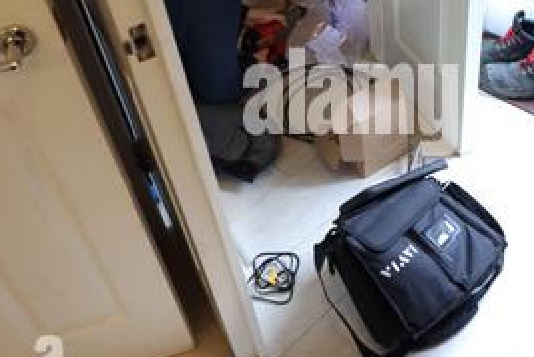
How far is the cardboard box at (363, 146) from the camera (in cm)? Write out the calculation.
Opposite edges: (317, 154), (399, 99)
Physical size ≈ 30.2 cm
Apparent size = √((399 - 317)² + (154 - 99)²) = 99 px
Focal length ≈ 630 px
Depth = focal length · physical size / apparent size = 630 · 30.2 / 99 = 192.2 cm
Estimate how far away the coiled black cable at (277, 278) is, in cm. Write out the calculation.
Opposite edges: (276, 251), (276, 305)
Physical size ≈ 14.3 cm
Apparent size = 305 - 251 = 54 px
Depth = focal length · physical size / apparent size = 630 · 14.3 / 54 = 166.8 cm
